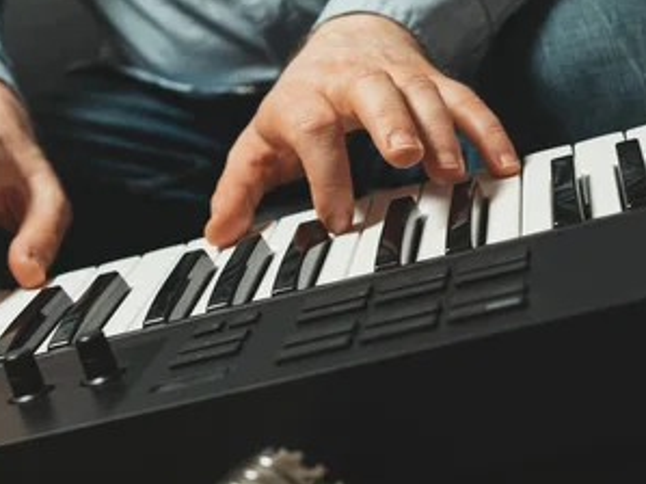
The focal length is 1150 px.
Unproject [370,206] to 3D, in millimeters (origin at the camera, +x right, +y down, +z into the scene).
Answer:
(27, -20, 657)

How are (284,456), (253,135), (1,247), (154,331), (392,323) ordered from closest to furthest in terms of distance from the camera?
1. (284,456)
2. (392,323)
3. (154,331)
4. (253,135)
5. (1,247)

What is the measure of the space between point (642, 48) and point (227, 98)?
368 millimetres

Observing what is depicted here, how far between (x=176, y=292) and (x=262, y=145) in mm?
119

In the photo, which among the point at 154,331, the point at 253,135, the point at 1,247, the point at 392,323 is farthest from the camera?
the point at 1,247

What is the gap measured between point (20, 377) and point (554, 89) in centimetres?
46

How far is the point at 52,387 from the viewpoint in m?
0.50

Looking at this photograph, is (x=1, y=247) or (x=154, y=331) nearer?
(x=154, y=331)

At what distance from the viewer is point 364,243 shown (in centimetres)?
59

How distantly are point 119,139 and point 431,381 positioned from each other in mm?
601

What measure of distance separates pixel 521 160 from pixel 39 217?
33cm

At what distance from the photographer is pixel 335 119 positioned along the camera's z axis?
0.64m

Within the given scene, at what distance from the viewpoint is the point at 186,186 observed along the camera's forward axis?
38.1 inches

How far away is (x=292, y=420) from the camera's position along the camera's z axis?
0.43m

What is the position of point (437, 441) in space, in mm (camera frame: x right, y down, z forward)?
(43, 76, 431)

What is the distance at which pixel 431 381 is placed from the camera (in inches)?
16.7

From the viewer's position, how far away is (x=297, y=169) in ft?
2.32

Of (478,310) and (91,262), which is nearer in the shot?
(478,310)

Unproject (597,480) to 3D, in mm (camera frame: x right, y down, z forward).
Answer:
(114, 99, 469)

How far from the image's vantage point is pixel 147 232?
38.3 inches

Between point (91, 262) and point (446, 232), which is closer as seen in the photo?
point (446, 232)

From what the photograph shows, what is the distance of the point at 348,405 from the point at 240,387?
0.14 feet

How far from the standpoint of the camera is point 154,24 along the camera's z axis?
3.42 ft
